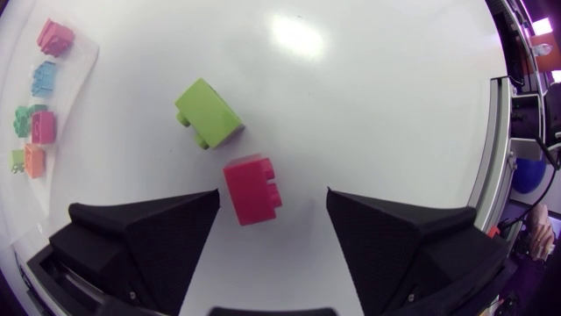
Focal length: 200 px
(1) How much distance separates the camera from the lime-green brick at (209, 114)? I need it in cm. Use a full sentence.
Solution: Relative to the camera, the lime-green brick at (209, 114) sits at a depth of 9.1 centimeters.
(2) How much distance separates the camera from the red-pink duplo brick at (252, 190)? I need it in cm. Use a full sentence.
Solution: Relative to the camera, the red-pink duplo brick at (252, 190) sits at a depth of 9.5 centimeters.
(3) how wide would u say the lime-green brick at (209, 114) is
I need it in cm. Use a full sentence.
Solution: The lime-green brick at (209, 114) measures 2.0 centimeters across.
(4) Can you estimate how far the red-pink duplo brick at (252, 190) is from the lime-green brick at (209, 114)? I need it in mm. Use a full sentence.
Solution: Between the lime-green brick at (209, 114) and the red-pink duplo brick at (252, 190), the distance is 42 millimeters.
